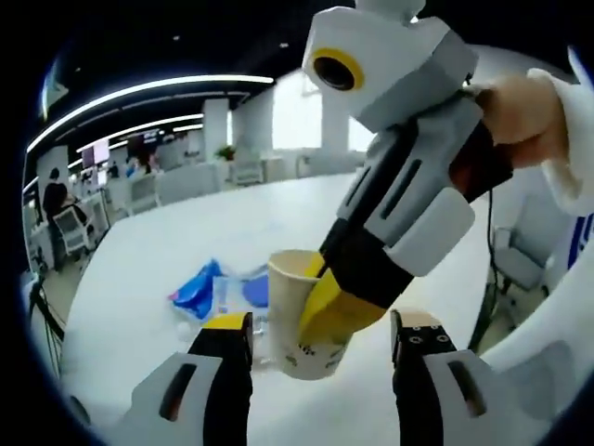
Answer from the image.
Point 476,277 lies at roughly 35 cm from the camera.
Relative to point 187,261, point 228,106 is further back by 409 cm.
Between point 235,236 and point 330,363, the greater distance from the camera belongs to point 235,236.
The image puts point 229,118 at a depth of 487 cm.
